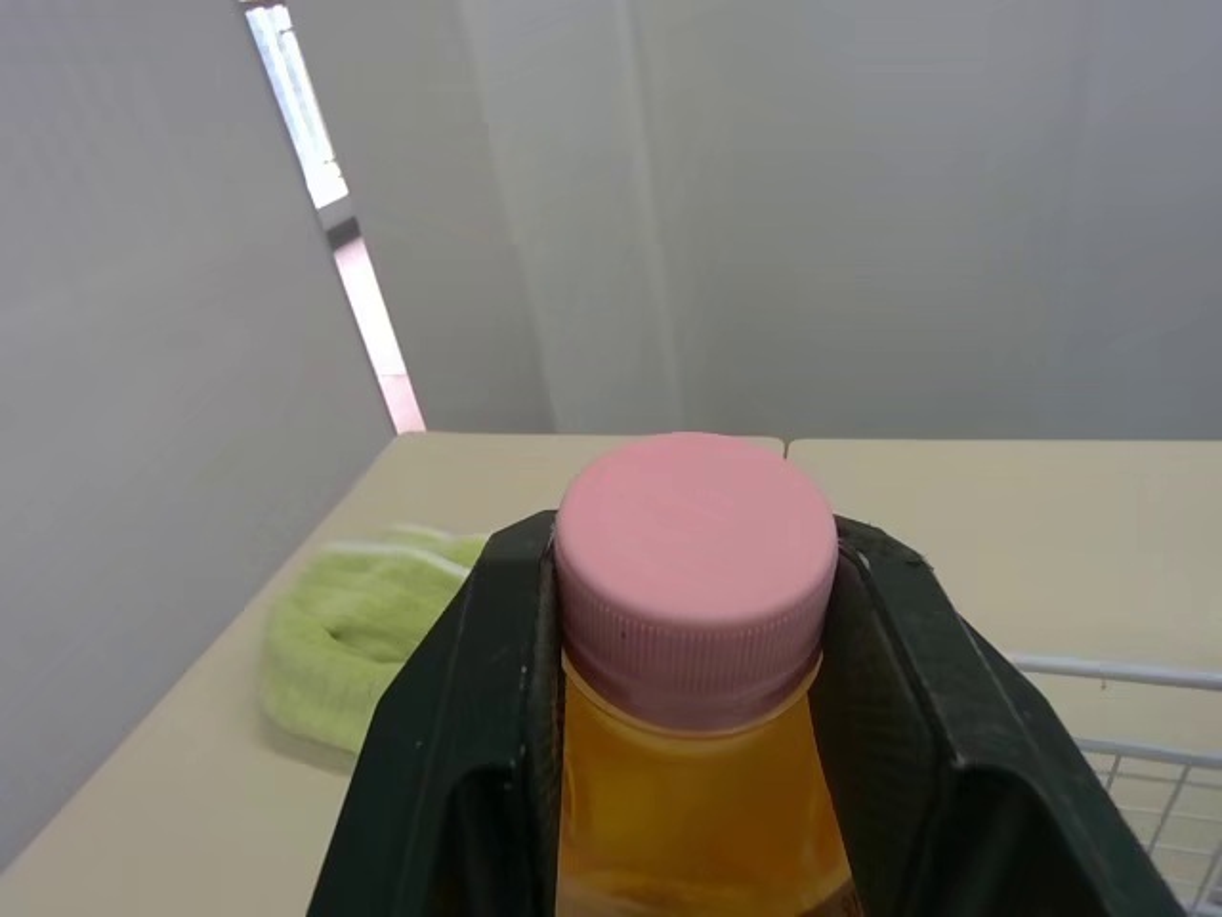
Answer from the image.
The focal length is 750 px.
Question: For this image, determine the depth of the cap near x=694, y=539.
Answer: 8.0 centimetres.

Question: How much is the width of the cap near x=694, y=539?
Answer: 2.8 centimetres.

